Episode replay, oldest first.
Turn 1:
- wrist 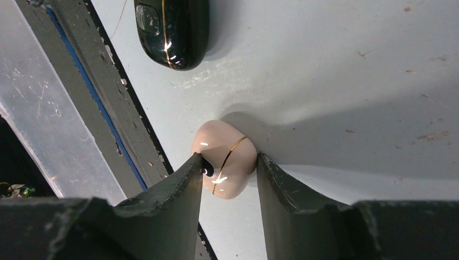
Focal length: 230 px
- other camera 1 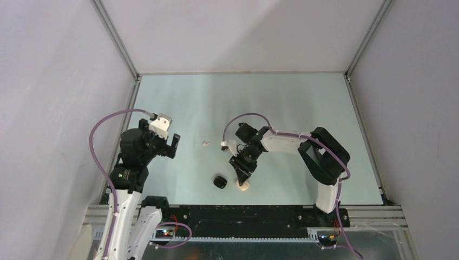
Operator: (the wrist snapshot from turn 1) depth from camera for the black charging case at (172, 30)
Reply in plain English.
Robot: Close to 0.117 meters.
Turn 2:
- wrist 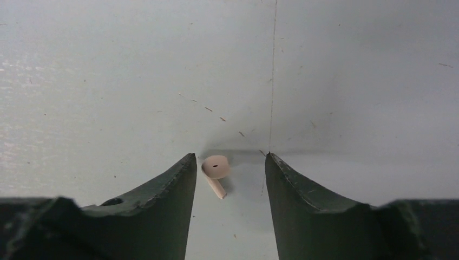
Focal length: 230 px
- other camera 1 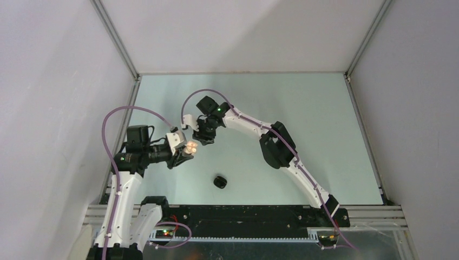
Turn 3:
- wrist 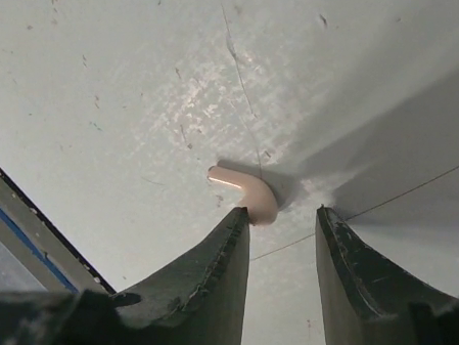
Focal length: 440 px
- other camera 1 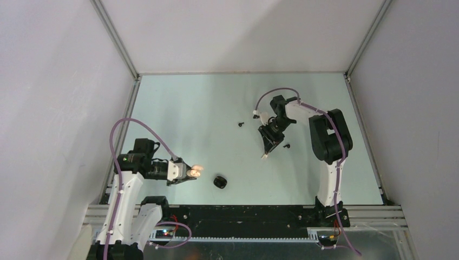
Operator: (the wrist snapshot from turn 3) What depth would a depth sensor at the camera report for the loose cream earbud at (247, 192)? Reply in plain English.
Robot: Maybe 0.165 meters.
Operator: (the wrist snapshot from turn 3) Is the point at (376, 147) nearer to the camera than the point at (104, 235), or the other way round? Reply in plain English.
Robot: The point at (376, 147) is closest.
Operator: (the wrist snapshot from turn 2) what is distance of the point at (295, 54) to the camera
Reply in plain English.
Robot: That's 0.142 meters.
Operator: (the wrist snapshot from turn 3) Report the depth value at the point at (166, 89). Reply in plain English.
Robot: The camera is 0.162 meters from the point at (166, 89).
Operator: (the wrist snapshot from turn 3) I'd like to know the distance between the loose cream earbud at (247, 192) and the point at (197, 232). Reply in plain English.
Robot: My estimate is 0.054 meters.
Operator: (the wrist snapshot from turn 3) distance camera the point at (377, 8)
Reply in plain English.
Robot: About 0.098 meters from the camera.
